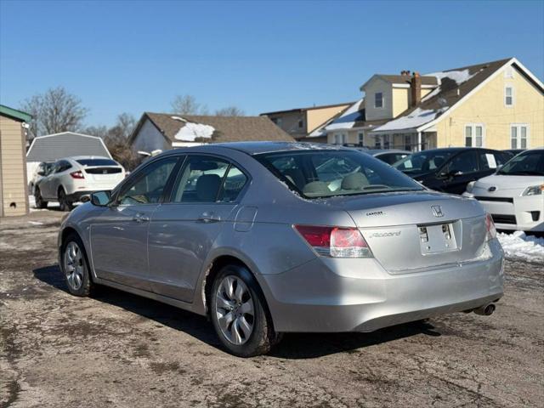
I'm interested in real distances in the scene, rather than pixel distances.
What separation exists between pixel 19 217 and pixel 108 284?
1269cm

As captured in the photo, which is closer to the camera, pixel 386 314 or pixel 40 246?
pixel 386 314

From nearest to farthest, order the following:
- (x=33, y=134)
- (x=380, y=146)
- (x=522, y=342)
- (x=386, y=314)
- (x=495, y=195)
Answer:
(x=386, y=314) < (x=522, y=342) < (x=495, y=195) < (x=380, y=146) < (x=33, y=134)

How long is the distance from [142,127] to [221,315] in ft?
161

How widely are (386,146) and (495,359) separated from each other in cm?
3739

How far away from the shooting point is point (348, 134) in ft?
154

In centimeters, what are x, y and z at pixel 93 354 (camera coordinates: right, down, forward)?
(-140, 118, 514)

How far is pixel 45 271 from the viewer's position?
8969 mm

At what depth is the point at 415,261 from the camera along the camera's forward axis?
4500 mm

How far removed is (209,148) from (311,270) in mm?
1854

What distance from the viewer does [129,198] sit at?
21.3 ft

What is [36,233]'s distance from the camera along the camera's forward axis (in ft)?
44.9

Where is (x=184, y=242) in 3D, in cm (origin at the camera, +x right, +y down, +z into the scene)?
(-72, 32, 538)

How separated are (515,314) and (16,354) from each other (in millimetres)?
4410

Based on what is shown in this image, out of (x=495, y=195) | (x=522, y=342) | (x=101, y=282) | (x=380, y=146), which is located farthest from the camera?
(x=380, y=146)

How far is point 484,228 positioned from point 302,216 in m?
1.47

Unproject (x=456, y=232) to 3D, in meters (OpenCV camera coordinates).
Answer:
(1.33, 0.21, 4.73)

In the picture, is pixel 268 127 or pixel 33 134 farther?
pixel 33 134

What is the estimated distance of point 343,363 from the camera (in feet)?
15.6

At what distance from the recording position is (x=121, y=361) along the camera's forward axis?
4.94m

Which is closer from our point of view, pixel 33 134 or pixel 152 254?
pixel 152 254

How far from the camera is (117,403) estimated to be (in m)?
4.11

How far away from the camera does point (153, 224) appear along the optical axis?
19.1ft
